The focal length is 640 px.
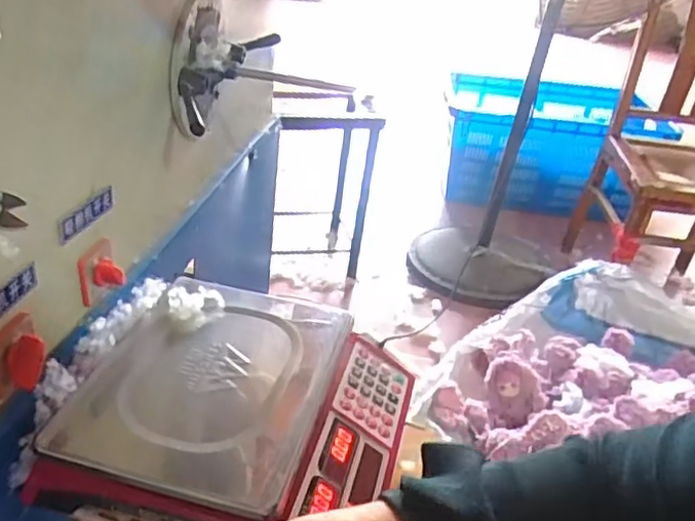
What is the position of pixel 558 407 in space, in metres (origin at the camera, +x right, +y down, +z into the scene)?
(0.407, 0.285, 1.271)

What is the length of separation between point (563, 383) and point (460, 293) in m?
0.514

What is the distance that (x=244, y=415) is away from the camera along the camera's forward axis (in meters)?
0.607

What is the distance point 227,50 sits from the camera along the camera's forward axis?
34.83 inches

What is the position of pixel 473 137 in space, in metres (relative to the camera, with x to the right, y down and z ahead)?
(0.419, -0.409, 2.177)

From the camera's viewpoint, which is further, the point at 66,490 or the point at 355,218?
the point at 355,218

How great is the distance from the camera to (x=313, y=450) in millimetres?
616

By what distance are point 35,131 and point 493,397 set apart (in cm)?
97.0

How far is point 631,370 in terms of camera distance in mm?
1325

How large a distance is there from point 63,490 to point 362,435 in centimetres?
29.1

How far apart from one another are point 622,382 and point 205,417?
0.968 metres

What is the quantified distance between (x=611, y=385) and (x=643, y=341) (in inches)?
15.43

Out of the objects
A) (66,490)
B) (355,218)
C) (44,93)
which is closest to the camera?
(66,490)

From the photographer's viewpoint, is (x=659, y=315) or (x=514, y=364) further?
(x=659, y=315)

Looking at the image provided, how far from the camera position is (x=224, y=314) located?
2.403 ft

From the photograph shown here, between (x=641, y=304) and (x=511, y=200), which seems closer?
(x=641, y=304)

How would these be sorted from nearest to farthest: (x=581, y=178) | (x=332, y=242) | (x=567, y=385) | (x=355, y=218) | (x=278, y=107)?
1. (x=567, y=385)
2. (x=278, y=107)
3. (x=355, y=218)
4. (x=332, y=242)
5. (x=581, y=178)

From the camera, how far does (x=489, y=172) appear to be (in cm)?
224.0

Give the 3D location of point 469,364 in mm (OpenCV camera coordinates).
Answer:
(269, 231, 1443)

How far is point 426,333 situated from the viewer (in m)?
1.622

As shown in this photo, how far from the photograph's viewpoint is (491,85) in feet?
8.278

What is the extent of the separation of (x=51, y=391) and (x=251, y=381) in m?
0.189

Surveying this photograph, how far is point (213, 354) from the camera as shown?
2.185 feet
